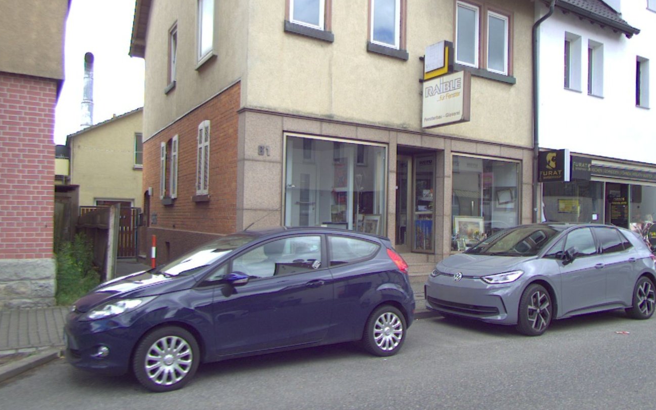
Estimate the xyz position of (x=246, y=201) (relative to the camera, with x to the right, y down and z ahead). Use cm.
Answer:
(-153, -6, 925)

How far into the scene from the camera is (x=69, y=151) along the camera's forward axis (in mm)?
22499

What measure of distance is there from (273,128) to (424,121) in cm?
363

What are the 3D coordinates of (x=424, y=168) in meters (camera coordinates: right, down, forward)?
(2.70, -1.00, 14.04)

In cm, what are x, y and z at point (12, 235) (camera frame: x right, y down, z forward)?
(-472, 44, 735)

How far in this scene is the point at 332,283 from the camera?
5350mm

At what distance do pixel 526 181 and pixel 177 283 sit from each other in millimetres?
11156

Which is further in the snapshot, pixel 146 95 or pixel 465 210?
pixel 146 95

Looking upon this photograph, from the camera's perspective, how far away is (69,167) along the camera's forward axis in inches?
886

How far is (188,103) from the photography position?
40.4ft

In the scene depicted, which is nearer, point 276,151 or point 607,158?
point 276,151

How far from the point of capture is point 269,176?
947 cm

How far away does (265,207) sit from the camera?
9.48 metres

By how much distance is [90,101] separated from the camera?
4478 cm

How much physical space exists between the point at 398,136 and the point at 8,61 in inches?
291

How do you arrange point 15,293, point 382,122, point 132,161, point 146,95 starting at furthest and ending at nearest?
point 132,161 > point 146,95 > point 382,122 > point 15,293

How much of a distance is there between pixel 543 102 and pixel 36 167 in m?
12.1

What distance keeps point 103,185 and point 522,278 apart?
2109 cm

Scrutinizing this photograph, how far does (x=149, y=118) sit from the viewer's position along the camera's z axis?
16414mm

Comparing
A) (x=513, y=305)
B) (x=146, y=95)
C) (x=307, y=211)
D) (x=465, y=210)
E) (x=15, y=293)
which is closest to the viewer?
(x=513, y=305)

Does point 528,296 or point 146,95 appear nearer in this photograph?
point 528,296

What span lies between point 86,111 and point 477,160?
40.8m

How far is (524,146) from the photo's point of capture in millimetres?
13372
